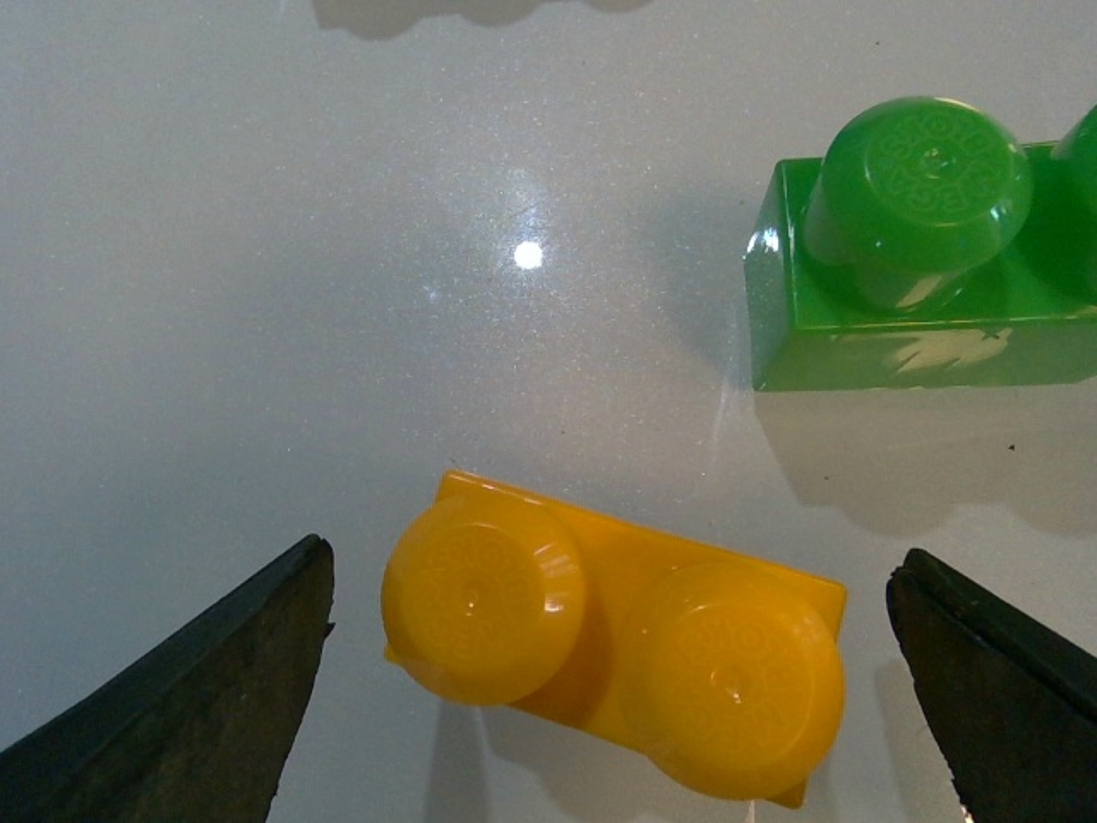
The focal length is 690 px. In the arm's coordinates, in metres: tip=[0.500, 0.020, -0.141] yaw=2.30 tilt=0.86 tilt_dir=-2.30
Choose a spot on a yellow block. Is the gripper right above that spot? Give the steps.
Yellow block: pixel (592, 626)
Spot straight below the gripper: (606, 565)
Error right in the image ≈ -0.002 m
Error up in the image ≈ -0.009 m
Image right, in the arm's axes = (cos(yaw), sin(yaw)) = (cos(2.30), sin(2.30)) = (-0.666, 0.746)
Image up, in the arm's axes = (-sin(yaw), cos(yaw)) = (-0.746, -0.666)
Move = error right × image right + error up × image up = -0.002 × (-0.666, 0.746) + (-0.009) × (-0.746, -0.666) = (0.008, 0.005) m
Target = tip + move = (0.500, 0.020) + (0.008, 0.005) = (0.508, 0.025) m
Distance to move = √(0.008² + 0.005²) = 0.009 m
Lined up (within 0.02 m)? 0.009 < 0.02, so yes
